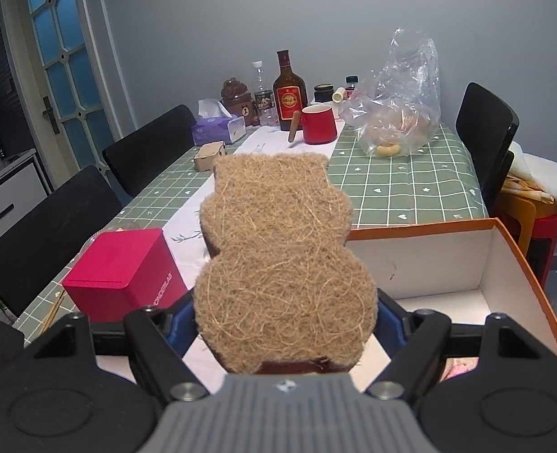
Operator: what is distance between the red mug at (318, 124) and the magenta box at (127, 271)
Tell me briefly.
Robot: About 25.8 in.
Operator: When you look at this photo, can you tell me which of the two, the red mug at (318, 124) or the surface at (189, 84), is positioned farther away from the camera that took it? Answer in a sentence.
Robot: The surface at (189, 84) is deeper.
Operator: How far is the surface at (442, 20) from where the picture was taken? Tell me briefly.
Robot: Close to 32.6 in.
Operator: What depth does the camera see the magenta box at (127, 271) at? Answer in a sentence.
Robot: That's 14.6 in.
